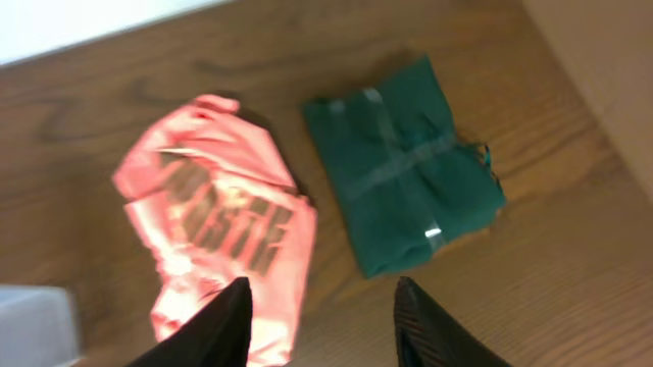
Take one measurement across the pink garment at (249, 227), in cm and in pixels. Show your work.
Physical span ≈ 14.2 cm
Edges: (153, 254), (314, 210)
Span in pixels = √((314 − 153)² + (254 − 210)²) = 167 px
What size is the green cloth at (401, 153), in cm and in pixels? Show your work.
Physical span ≈ 15.9 cm
Edges: (376, 87), (438, 248)
Span in pixels = √((438 − 376)² + (248 − 87)²) = 173 px
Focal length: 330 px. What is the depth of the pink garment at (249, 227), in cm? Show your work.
Distance = focal length × physical span ÷ span in pixels = 330 × 14.2 ÷ 167 = 28.1 cm
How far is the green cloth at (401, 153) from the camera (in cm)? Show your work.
Distance = focal length × physical span ÷ span in pixels = 330 × 15.9 ÷ 173 = 30.3 cm
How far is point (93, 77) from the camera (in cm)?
34.7
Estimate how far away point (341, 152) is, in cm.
31.0
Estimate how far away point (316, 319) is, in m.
0.301
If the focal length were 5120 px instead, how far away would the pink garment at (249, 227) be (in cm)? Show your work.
Distance = focal length × physical span ÷ span in pixels = 5120 × 14.2 ÷ 167 = 435.4 cm
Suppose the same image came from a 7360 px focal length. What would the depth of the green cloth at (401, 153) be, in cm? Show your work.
Distance = focal length × physical span ÷ span in pixels = 7360 × 15.9 ÷ 173 = 676.4 cm
